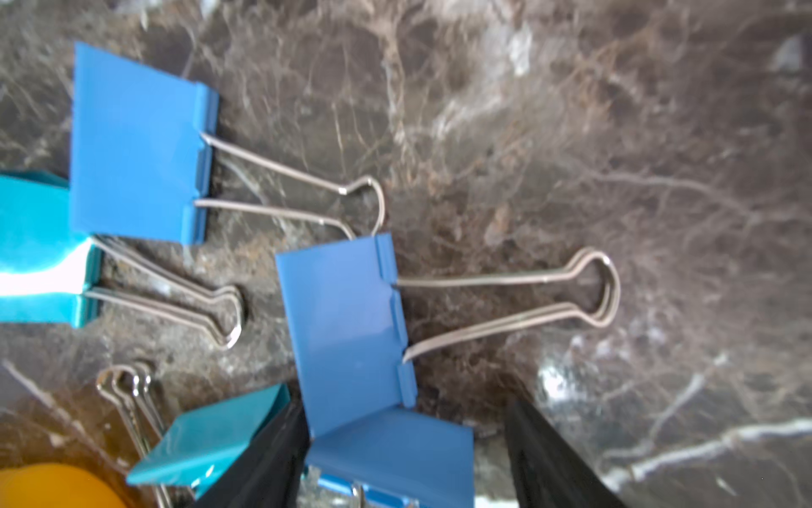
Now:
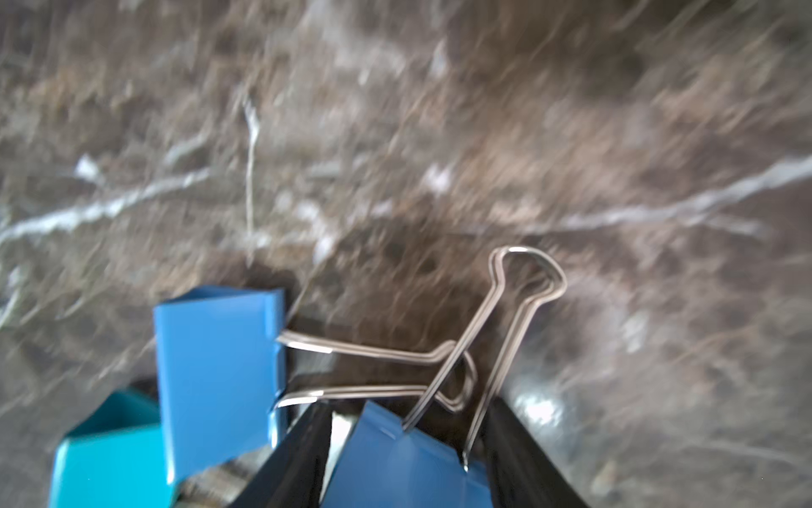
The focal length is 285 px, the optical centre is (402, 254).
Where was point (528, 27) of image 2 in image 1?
out of view
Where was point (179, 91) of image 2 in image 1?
out of view
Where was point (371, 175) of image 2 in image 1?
out of view
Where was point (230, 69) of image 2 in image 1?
out of view
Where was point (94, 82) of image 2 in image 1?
out of view
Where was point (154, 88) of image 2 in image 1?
out of view
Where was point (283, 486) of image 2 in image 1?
on the gripper
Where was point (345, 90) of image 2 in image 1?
out of view
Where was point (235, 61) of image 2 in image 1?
out of view
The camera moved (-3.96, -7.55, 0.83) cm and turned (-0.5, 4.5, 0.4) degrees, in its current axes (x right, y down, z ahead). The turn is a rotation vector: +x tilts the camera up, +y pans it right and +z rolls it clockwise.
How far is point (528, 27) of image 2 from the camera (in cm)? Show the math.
Same point in image 1: out of view, so can't triangulate
Depth by eye: about 7.0 cm
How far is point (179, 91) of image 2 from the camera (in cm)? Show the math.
Same point in image 1: out of view, so can't triangulate
Depth by eye: about 7.8 cm
